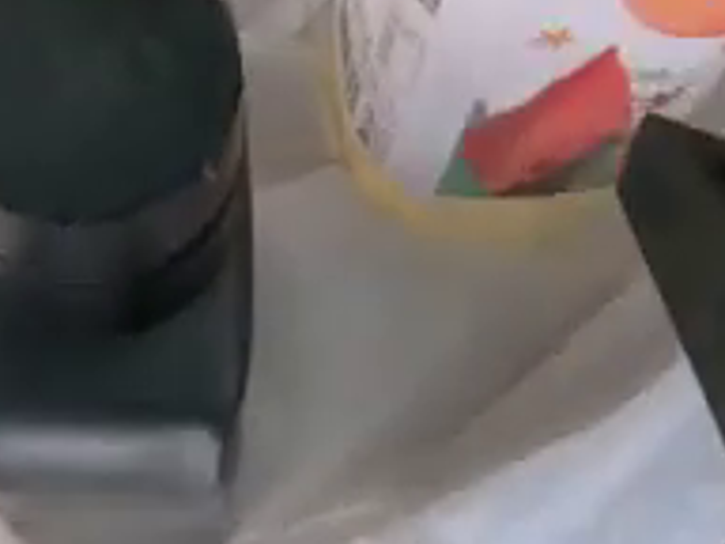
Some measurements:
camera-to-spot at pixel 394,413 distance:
8.6 inches
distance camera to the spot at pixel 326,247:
9.2 inches
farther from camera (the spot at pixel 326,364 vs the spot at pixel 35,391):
the spot at pixel 326,364
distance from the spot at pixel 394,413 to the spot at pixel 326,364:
0.6 inches
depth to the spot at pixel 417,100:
8.1 inches
